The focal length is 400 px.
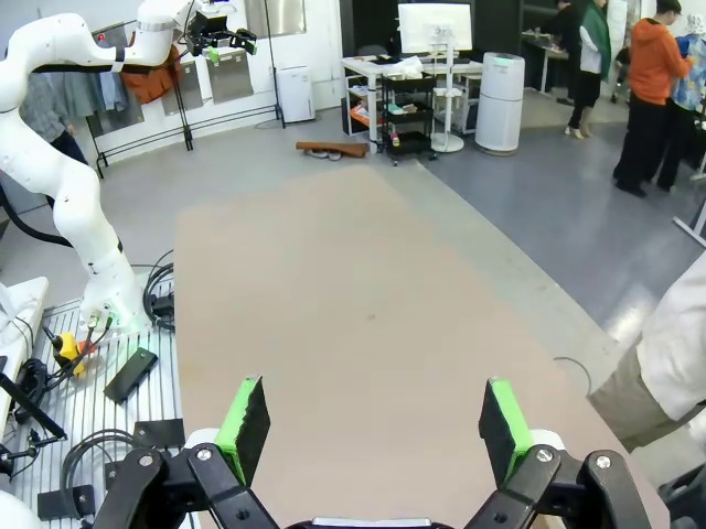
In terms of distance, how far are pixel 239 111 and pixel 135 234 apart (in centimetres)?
202.4

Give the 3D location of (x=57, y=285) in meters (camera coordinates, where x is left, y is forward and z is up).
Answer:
(2.066, 2.249, -0.091)

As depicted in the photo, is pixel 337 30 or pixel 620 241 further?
pixel 337 30

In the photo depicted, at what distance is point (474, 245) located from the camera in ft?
7.469

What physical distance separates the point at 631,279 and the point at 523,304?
0.809 meters

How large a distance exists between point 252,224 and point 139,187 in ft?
9.156

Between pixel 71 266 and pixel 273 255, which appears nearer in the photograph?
pixel 273 255

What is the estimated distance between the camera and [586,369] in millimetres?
1560

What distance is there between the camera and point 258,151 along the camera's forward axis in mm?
3491

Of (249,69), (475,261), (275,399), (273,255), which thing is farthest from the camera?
(249,69)

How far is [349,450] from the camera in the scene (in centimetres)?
52.1

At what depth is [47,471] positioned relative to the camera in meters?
0.591

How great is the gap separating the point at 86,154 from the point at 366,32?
10.219 ft

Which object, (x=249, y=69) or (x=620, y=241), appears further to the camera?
(x=249, y=69)

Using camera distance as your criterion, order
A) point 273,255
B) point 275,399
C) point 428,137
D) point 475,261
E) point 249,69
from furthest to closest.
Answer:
point 249,69 > point 428,137 > point 475,261 > point 273,255 > point 275,399

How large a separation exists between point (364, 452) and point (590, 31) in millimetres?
4045

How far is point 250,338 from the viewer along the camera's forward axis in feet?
2.249

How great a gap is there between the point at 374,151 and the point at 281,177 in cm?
85.6

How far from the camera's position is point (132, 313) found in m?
0.915

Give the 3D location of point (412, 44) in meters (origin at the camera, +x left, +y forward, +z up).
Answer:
(-0.461, 2.829, 1.832)

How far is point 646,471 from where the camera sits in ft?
3.678

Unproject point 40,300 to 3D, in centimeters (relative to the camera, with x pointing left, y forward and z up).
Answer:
(92.4, 91.8, -8.1)

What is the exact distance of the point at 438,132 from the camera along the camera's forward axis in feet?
11.306
